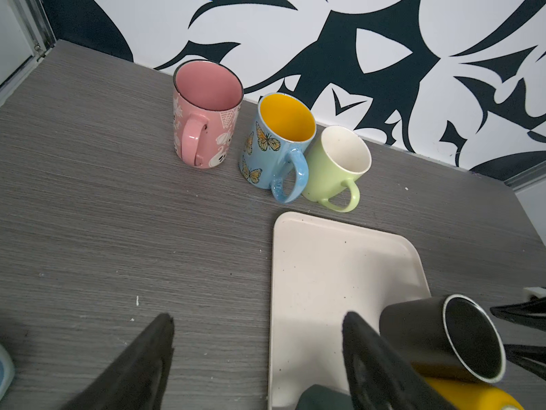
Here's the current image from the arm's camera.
<question>Relative to the tray at column 341, row 267, is the black mug at column 441, row 332 up or down in the image?</question>
<answer>Down</answer>
<question>To reach the black mug at column 441, row 332 in this image, which way should the green mug at column 339, row 147 go vertically?</question>
<answer>Down</answer>
<question>Given the pink ghost-print mug at column 209, row 91, is the black mug at column 441, row 332 left or right of it in the image?</question>
<answer>Right</answer>
